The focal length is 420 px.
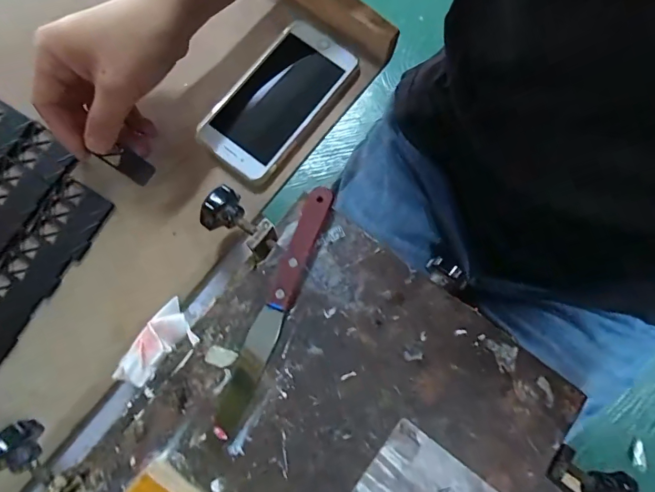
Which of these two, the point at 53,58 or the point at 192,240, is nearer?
the point at 53,58

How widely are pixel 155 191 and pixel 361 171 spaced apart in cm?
20.8

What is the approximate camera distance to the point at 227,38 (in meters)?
0.437

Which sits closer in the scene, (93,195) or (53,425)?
(53,425)

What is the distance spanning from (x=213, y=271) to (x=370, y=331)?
158 mm

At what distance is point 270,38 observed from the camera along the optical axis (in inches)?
16.28

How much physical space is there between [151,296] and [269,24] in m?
0.284

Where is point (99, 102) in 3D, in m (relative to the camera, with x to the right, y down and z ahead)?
(-0.168, -0.106, 0.310)

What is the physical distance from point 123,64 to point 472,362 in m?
0.326

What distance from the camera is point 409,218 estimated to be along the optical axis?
42.5 cm

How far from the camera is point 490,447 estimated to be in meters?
0.285

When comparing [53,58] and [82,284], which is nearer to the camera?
[53,58]

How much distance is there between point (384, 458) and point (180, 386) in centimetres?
14.5

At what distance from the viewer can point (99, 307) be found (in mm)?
364

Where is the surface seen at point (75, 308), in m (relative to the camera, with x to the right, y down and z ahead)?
(-0.218, 0.054, 0.364)

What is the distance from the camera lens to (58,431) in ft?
1.122

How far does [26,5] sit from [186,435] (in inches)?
17.29

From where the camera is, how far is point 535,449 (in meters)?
0.284

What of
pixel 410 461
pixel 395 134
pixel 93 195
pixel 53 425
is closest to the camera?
pixel 410 461

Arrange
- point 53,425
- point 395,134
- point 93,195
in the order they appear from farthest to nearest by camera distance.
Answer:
point 395,134 → point 93,195 → point 53,425

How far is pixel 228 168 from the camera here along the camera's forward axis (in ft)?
1.264

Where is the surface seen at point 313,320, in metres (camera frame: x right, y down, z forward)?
(-0.010, 0.053, 0.299)

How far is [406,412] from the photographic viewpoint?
28.7cm
